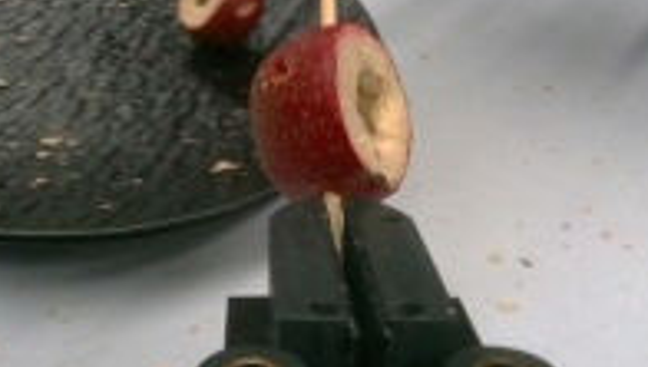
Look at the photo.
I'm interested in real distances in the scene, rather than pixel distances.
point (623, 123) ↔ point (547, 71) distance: 4.0 cm.
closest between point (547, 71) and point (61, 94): Point (61, 94).
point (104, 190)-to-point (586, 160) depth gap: 7.1 cm.
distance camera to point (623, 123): 29.0 cm.
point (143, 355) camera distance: 17.8 cm.
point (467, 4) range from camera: 34.9 cm.
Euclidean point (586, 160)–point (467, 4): 11.3 cm.
